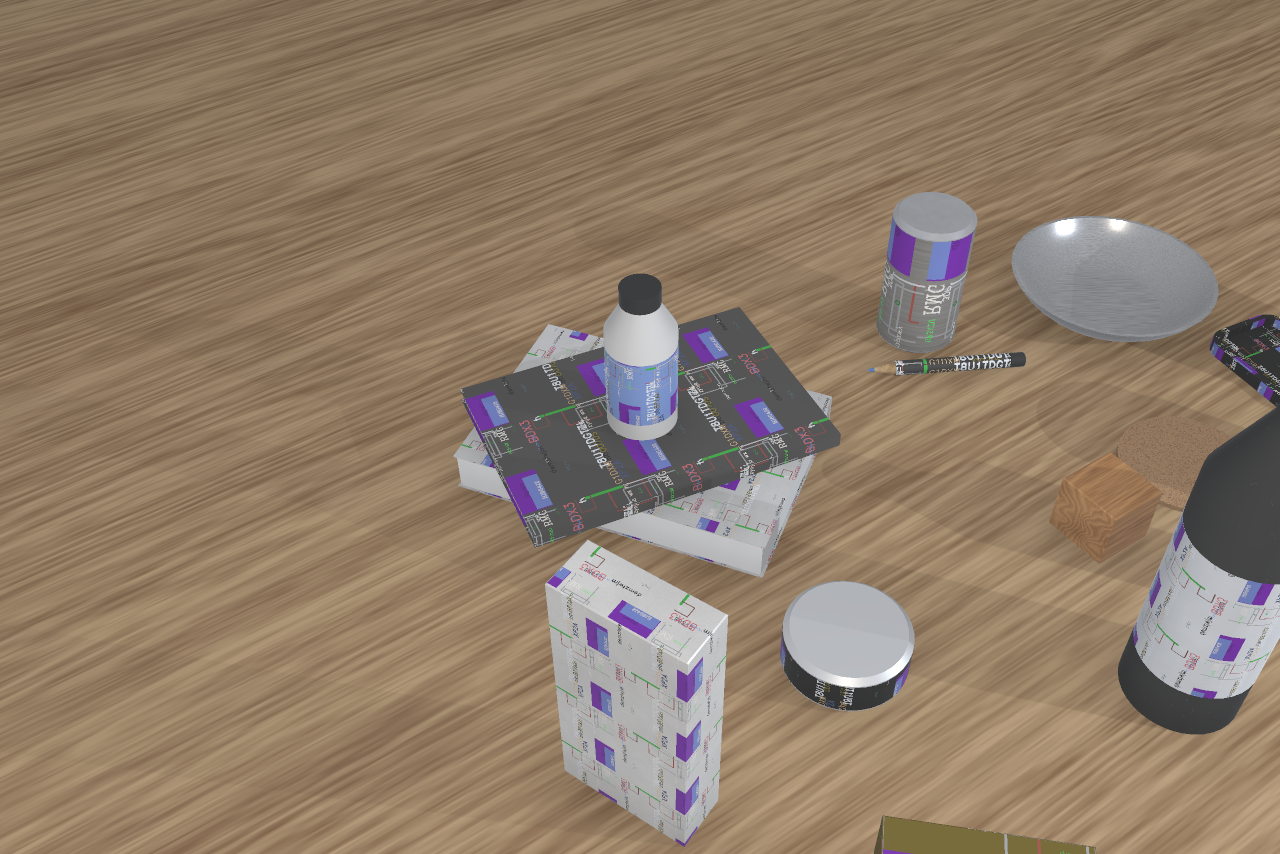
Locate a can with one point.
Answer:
(925, 271)

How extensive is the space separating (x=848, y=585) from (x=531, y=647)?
217 millimetres

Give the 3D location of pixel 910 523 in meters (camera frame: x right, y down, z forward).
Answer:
(0.199, 0.071, 0.923)

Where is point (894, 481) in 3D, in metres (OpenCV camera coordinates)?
(0.193, 0.041, 0.954)

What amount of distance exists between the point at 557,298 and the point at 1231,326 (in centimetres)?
57.7

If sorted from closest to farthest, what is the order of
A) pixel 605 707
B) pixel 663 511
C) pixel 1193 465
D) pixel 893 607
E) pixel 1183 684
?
pixel 605 707 < pixel 1183 684 < pixel 893 607 < pixel 663 511 < pixel 1193 465

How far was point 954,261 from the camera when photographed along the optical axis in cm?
99.2

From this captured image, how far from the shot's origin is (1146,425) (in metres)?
0.987

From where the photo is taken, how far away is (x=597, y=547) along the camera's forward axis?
2.195ft

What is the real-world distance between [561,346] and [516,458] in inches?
5.59

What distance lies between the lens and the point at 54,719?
0.813 meters

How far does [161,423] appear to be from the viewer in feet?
3.320

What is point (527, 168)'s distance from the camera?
1.274 metres

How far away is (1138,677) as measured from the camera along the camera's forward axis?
2.604ft

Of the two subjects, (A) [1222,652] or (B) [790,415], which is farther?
(B) [790,415]

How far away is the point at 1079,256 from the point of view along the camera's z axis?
113.6 cm

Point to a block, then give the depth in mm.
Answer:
(1105, 507), 867 mm

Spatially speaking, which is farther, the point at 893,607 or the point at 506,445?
the point at 506,445

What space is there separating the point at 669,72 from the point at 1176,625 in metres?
0.891
